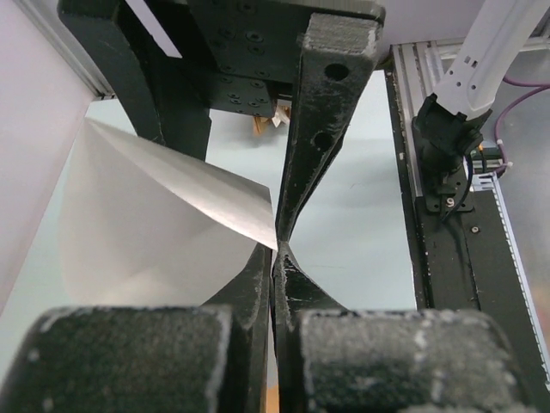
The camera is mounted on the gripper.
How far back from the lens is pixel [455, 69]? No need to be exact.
about 412 mm
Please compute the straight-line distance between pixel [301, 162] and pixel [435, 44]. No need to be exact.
about 736 mm
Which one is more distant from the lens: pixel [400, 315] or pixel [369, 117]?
pixel [369, 117]
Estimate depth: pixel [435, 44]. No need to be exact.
about 708 mm
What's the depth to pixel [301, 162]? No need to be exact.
about 138 mm
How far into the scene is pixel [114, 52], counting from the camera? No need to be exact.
about 124 mm
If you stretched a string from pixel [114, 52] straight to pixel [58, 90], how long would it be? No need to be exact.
about 795 mm
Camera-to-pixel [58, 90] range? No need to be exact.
about 753 mm
